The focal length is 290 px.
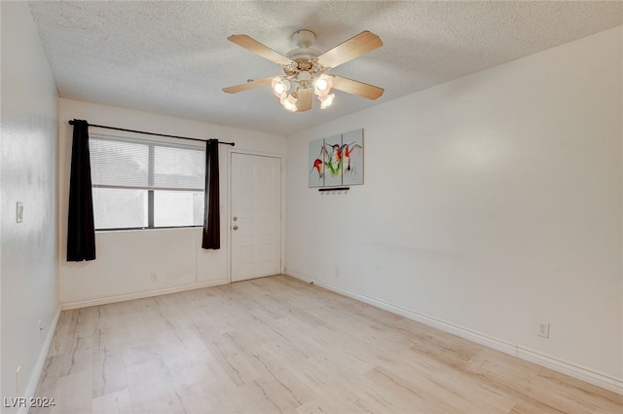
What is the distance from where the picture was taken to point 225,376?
2.18 meters

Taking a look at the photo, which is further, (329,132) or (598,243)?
(329,132)

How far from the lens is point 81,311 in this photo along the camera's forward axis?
3453 mm

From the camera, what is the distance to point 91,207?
11.4 ft

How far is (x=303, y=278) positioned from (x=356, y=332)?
6.71 ft

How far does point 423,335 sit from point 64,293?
161 inches

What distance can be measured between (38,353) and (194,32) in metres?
2.62

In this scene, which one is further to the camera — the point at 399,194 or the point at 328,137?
the point at 328,137

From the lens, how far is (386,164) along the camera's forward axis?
354cm

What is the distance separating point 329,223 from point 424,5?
3023 millimetres

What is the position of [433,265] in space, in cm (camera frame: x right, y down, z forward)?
(128, 61, 306)

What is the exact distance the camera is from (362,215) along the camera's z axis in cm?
385

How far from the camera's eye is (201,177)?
4461 mm

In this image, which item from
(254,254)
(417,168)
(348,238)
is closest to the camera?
(417,168)

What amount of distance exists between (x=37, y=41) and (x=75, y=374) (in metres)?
2.47

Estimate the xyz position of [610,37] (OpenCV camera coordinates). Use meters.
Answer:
(2.08, -1.18, 2.03)

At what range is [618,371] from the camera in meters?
2.01

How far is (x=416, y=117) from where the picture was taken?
10.6ft

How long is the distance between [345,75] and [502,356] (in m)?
2.83

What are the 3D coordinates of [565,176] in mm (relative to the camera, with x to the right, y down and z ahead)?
(1944, -231, 2238)

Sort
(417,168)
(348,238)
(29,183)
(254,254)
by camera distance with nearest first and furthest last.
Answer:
1. (29,183)
2. (417,168)
3. (348,238)
4. (254,254)

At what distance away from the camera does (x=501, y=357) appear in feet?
8.04
